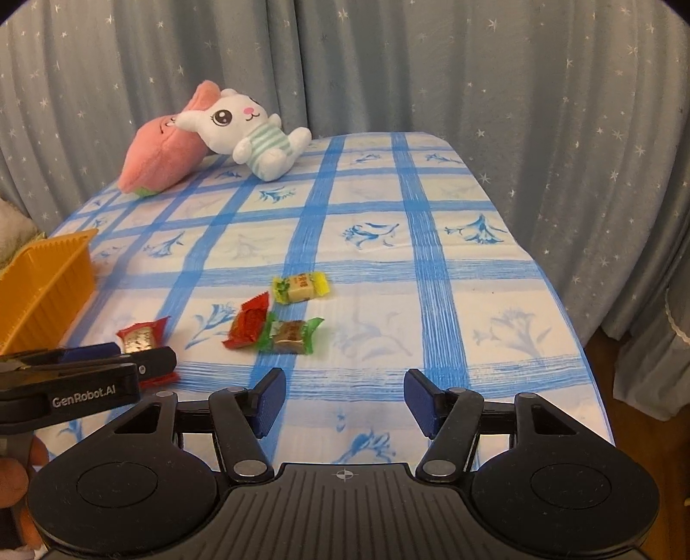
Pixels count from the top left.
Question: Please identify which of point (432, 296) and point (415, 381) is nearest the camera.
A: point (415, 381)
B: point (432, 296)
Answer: A

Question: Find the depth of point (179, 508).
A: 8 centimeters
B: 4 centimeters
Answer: B

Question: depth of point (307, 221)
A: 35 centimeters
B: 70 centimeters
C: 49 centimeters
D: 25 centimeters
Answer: A

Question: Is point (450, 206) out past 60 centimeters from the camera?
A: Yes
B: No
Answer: B

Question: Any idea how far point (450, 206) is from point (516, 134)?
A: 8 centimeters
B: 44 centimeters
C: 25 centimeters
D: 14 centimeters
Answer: B

